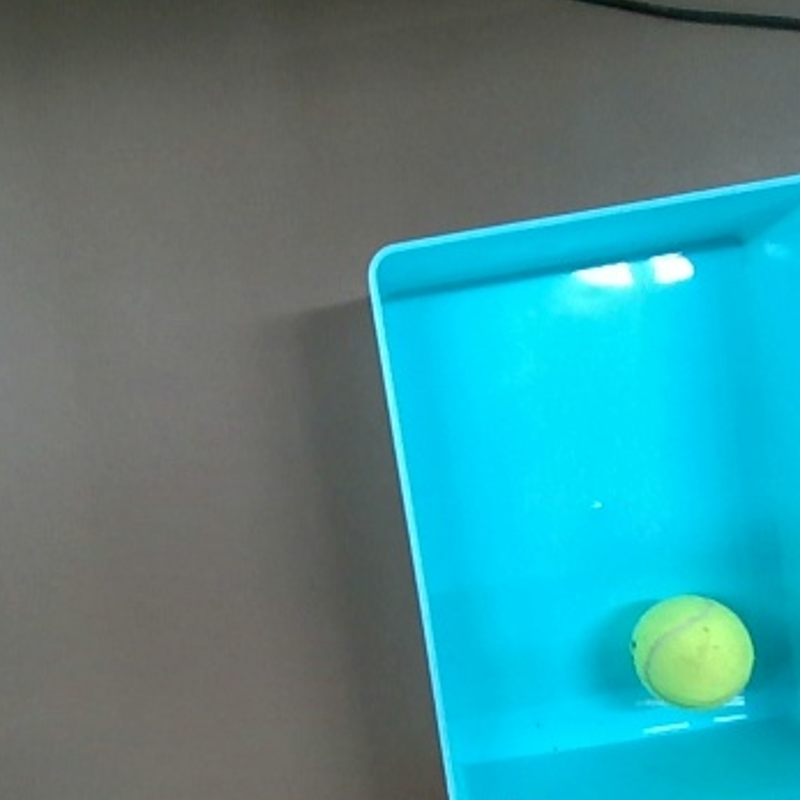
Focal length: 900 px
If a slot were just wide enough for the blue bin at (635,386) to pass through, could the yellow-green tennis ball pass through it too?
(A) yes
(B) no
A
Placing ten identical items end to end, which would make the shorter row: ten of the blue bin at (635,386) or the yellow-green tennis ball?
(A) the blue bin
(B) the yellow-green tennis ball
B
